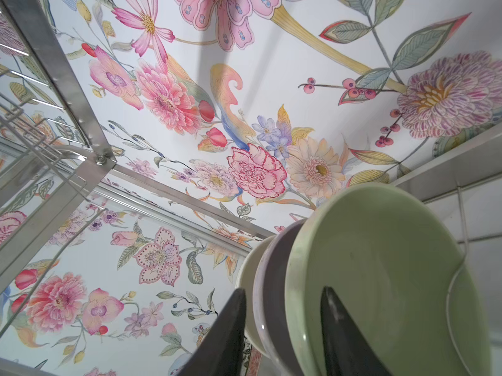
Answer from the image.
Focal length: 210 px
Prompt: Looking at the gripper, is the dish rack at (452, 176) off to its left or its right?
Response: Right

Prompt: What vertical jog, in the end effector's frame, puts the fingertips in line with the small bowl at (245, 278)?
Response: Down 9.6 centimetres

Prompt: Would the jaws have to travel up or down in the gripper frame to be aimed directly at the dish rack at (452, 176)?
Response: Up

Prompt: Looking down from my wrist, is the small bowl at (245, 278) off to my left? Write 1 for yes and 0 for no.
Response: 1

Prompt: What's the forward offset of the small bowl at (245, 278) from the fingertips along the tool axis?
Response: 8.8 centimetres

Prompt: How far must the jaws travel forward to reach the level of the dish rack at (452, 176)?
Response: 7.0 centimetres

